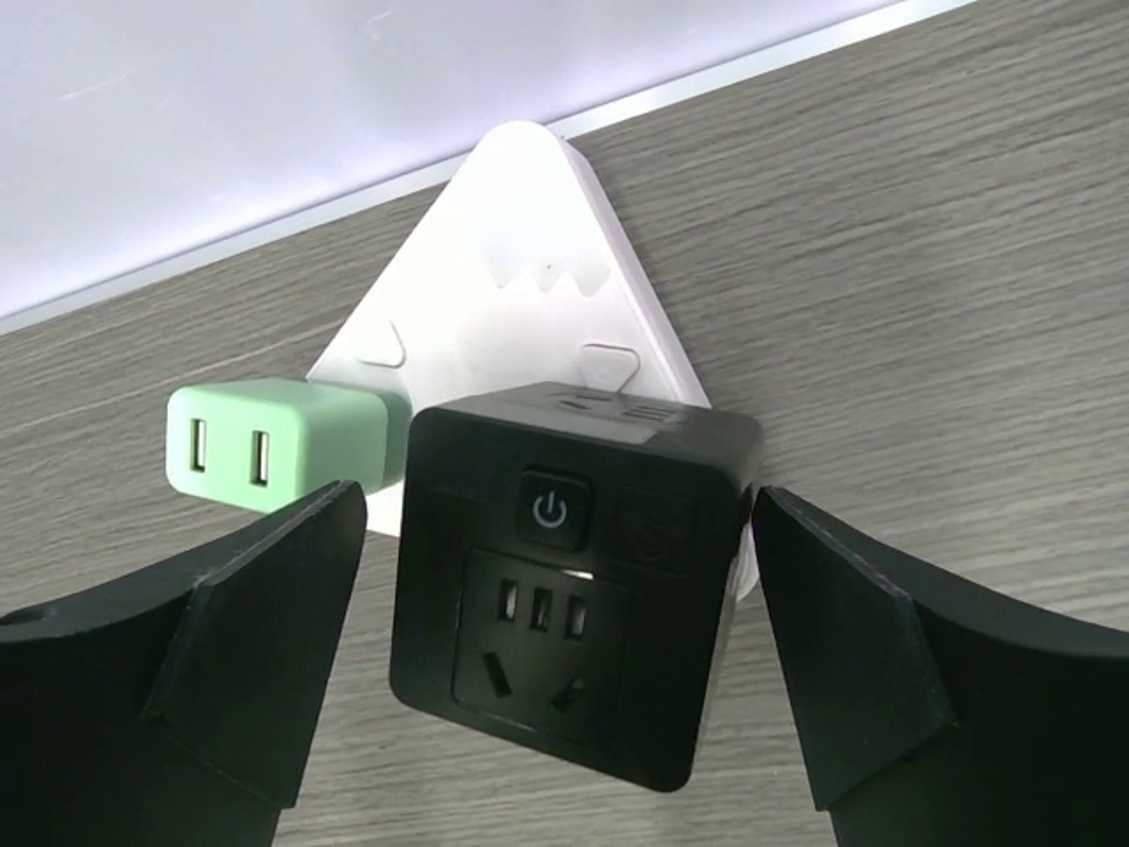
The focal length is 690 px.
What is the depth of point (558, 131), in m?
0.23
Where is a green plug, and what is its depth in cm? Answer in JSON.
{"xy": [256, 445], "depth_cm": 15.1}
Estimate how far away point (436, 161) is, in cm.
24.1
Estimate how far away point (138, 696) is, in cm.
7.3
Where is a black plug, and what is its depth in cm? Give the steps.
Location: (577, 516)
Edges: (402, 550), (730, 608)
Span in the image = √((730 − 402)² + (608 − 550)²) = 333 px
Actual span ≈ 5.7 cm
Distance = focal length × actual span ÷ span in the image = 690 × 5.7 ÷ 333 = 11.8 cm
